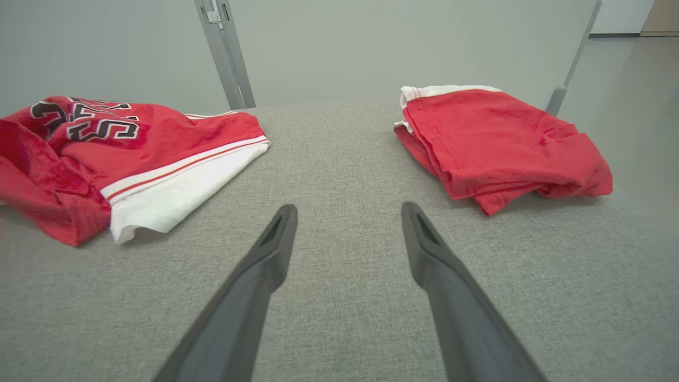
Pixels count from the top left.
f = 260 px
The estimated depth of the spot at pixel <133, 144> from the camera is 273 mm.
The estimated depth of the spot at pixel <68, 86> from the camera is 674 mm.
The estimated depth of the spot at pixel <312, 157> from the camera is 292 mm.
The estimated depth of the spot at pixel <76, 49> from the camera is 618 mm.
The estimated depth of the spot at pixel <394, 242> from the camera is 204 mm.
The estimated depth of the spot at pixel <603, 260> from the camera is 189 mm.
